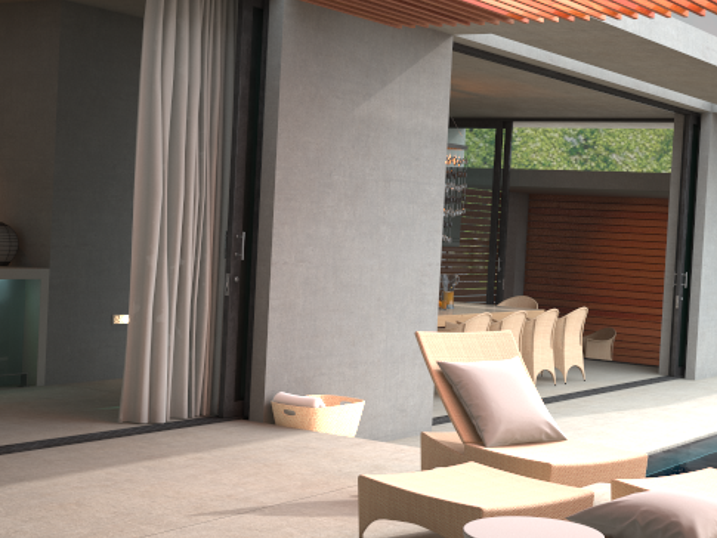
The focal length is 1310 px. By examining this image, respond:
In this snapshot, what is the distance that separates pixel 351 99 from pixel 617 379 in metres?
6.90

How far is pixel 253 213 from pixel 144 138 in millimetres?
974

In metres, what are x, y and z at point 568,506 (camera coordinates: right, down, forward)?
(0.89, 1.01, 5.49)

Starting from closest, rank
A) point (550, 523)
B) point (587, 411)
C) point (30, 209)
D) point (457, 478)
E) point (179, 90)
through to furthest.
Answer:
point (550, 523) → point (457, 478) → point (179, 90) → point (30, 209) → point (587, 411)

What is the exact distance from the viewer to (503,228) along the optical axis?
18190 mm

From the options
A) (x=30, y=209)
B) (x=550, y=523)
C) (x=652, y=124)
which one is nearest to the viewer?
(x=550, y=523)

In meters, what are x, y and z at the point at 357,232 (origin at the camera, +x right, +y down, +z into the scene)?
(-0.01, -0.27, 9.72)

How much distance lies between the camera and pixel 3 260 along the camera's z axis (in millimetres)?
10187

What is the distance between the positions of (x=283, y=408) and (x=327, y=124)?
6.73 ft

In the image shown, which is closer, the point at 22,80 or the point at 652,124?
the point at 22,80

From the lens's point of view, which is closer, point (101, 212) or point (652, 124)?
point (101, 212)

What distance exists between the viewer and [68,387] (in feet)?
33.3

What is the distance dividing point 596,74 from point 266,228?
522cm

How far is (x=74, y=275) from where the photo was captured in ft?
34.1

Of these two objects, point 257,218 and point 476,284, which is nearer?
point 257,218

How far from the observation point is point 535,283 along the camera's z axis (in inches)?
866

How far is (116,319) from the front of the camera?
10.8m

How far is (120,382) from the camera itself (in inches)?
418

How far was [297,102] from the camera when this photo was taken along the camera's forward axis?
357 inches

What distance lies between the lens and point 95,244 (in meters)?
10.5

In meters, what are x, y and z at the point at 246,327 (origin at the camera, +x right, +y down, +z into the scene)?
(-0.77, 0.40, 9.11)

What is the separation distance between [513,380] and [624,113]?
10018mm

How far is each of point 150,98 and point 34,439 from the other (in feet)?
7.51
